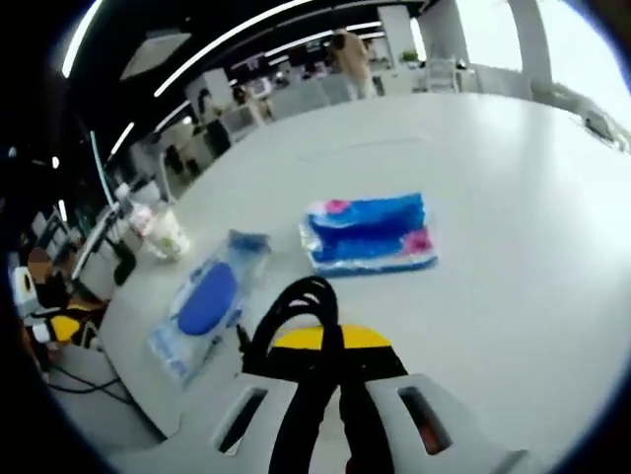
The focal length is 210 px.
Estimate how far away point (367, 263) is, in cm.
19.8
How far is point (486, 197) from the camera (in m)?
0.209
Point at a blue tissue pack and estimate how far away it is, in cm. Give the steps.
Pixel: (365, 236)
Opposite edges: (301, 240), (428, 230)
Span in the image = √((428 − 301)² + (240 − 230)²) = 127 px
Real span ≈ 13.3 cm
Depth = focal length × real span / span in the image = 210 × 13.3 / 127 = 22.0 cm
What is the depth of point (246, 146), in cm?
74.0
